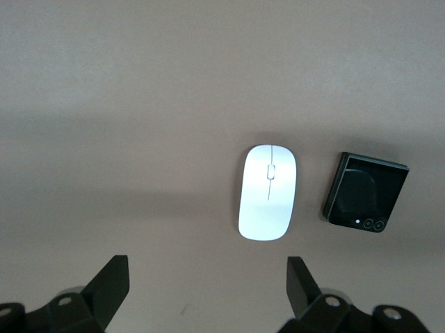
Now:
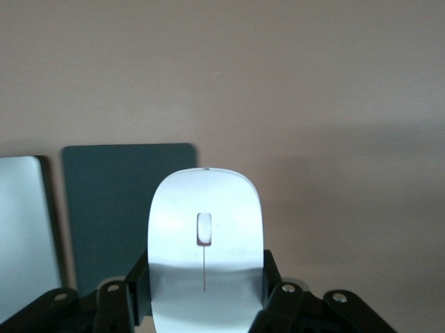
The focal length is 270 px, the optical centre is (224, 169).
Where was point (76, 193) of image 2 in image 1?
out of view
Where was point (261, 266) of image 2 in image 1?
moved
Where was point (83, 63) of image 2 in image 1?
out of view
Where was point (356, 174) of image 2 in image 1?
[77, 24]
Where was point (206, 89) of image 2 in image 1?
out of view
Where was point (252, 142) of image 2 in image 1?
out of view
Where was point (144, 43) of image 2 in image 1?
out of view
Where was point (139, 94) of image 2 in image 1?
out of view
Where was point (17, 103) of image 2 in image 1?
out of view
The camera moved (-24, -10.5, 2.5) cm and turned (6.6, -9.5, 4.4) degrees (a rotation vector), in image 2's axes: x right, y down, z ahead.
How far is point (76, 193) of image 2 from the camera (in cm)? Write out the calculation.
Match in image 1: out of view, so can't triangulate
Depth by eye ≈ 31.2 cm
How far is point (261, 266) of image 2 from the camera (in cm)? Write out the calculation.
Match in image 1: it moved, so can't triangulate
Depth by eye ≈ 12.6 cm
